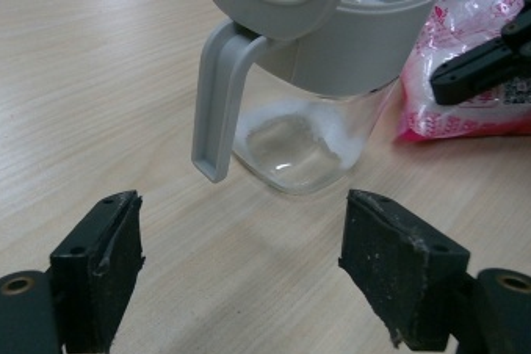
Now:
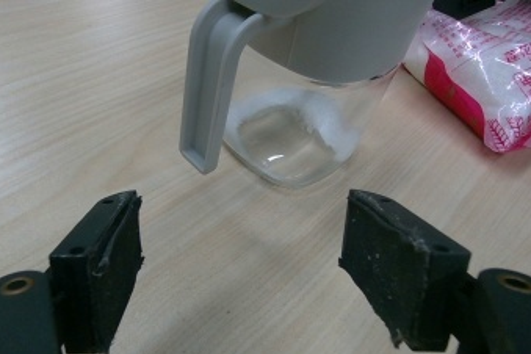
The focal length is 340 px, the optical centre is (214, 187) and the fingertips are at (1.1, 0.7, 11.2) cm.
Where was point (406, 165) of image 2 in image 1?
[410, 171]
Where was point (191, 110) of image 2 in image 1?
[203, 123]
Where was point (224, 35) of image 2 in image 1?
[232, 55]
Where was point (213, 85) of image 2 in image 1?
[223, 100]
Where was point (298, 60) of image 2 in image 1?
[301, 76]
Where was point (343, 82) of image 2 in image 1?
[345, 95]
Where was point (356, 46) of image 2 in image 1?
[355, 63]
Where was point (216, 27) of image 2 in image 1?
[225, 48]
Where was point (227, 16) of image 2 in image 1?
[235, 38]
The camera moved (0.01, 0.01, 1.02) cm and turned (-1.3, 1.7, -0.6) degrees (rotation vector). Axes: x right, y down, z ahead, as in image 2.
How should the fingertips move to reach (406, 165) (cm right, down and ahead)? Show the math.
In image 1: (410, 171)
Lens distortion: small
Without the rotation = (410, 171) rotated by (1.3, -1.7, 0.6) degrees = (397, 166)
Shift in x = 397 − 406 = -9 px, too small to triangulate
Depth by eye ≈ 20.9 cm
Right of the camera = (x − centre x) × depth ÷ focal length = (406 − 214) × 20.9 ÷ 340 = 11.8 cm
Down from the camera = (y − centre y) × depth ÷ focal length = (165 − 187) × 20.9 ÷ 340 = -1.4 cm
Offset = (right, down, depth) − fingertips = (11.8, -1.4, 20.9) − (1.1, 0.7, 11.2) = (10.7, -2.1, 9.7) cm
Is that point where the fingertips would close? no
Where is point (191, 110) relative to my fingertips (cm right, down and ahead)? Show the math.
In image 1: (203, 123)
Lens distortion: small
Without the rotation = (203, 123) rotated by (1.3, -1.7, 0.6) degrees = (194, 115)
Shift in y = 115 − 110 = 5 px, too small to triangulate
Depth by eye ≈ 14.8 cm
Right of the camera = (x − centre x) × depth ÷ focal length = (191 − 214) × 14.8 ÷ 340 = -1.0 cm
Down from the camera = (y − centre y) × depth ÷ focal length = (110 − 187) × 14.8 ÷ 340 = -3.4 cm
Offset = (right, down, depth) − fingertips = (-1.0, -3.4, 14.8) − (1.1, 0.7, 11.2) = (-2.1, -4.1, 3.6) cm
Is that point where the fingertips would close? no
